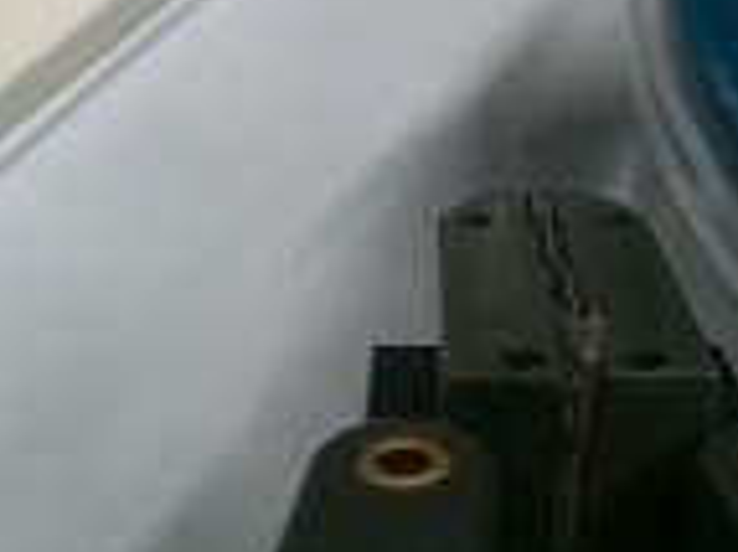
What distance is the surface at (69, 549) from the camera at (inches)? 5.8 in
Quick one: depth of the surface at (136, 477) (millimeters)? 154 mm
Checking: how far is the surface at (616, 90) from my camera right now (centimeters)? 21.2 cm
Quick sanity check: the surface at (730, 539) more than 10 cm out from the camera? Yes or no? No
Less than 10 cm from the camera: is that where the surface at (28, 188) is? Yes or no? No
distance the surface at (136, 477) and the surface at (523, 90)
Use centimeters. 10.3 cm
